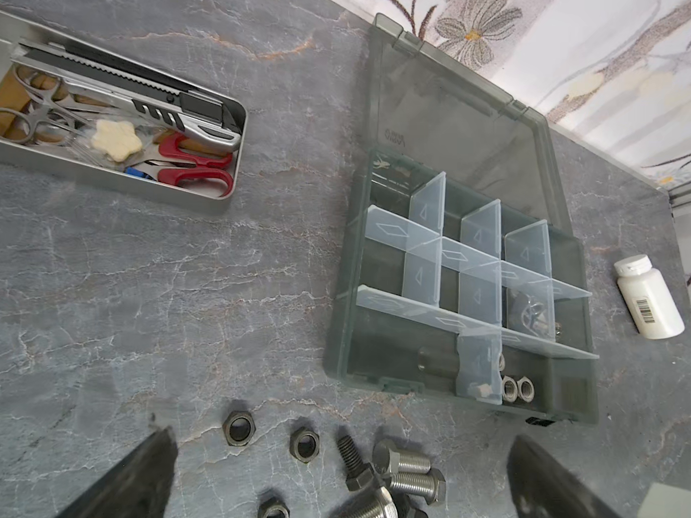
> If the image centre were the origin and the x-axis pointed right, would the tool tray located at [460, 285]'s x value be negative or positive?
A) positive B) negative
A
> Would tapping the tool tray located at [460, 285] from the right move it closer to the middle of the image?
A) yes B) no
A
